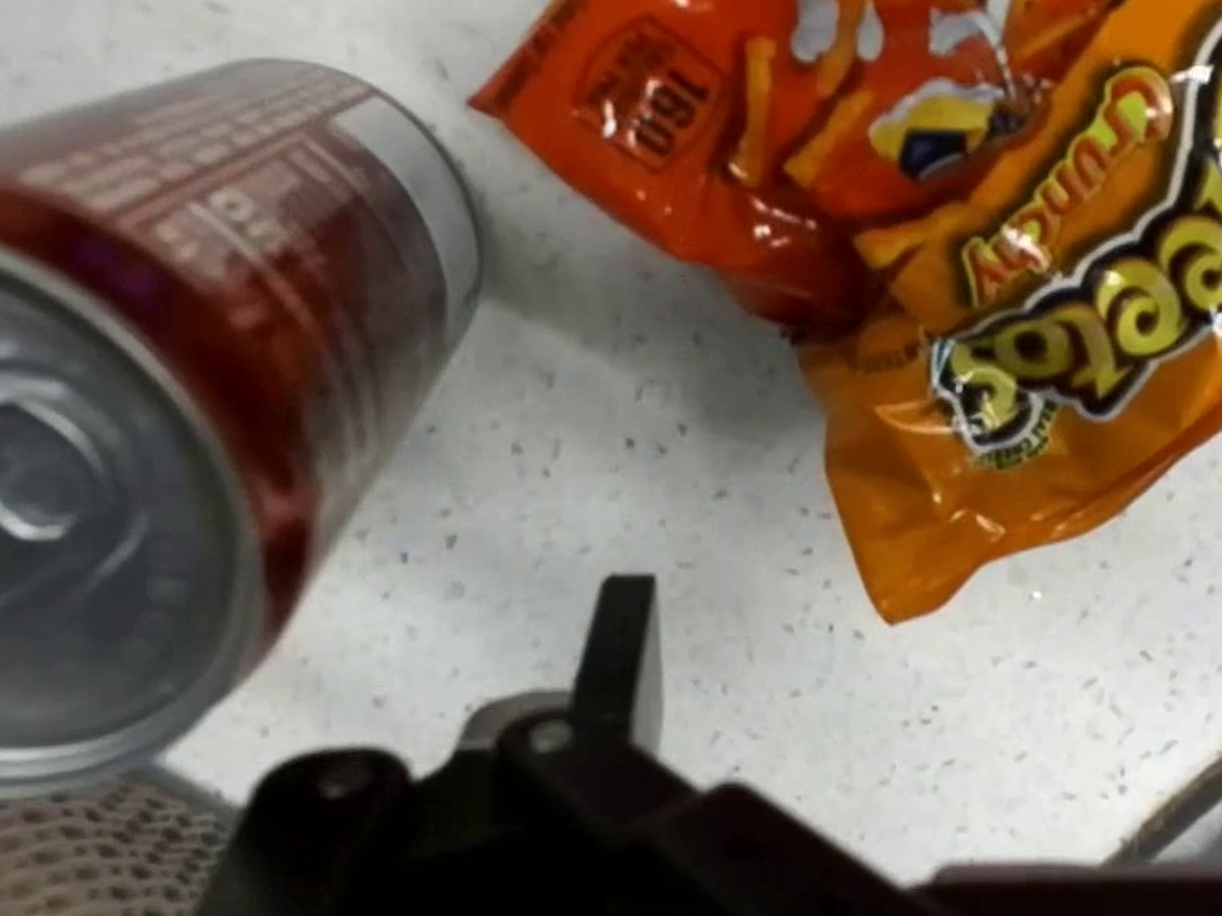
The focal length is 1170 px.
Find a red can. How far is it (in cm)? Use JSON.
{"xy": [92, 324], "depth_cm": 9.1}
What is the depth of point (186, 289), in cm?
9.9
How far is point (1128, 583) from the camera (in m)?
0.223
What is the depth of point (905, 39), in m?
0.146
